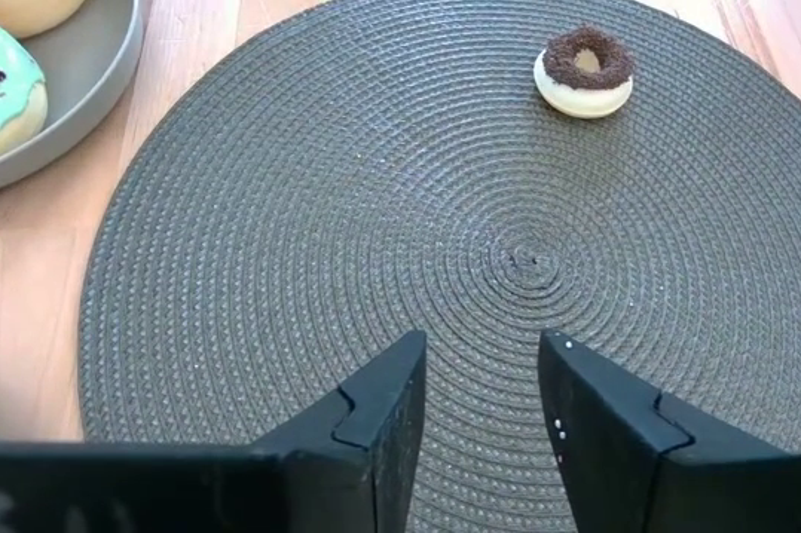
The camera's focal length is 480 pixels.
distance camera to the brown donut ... 240 millimetres.
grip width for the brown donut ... 44 millimetres.
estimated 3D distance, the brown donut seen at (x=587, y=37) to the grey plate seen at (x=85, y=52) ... 250 millimetres.
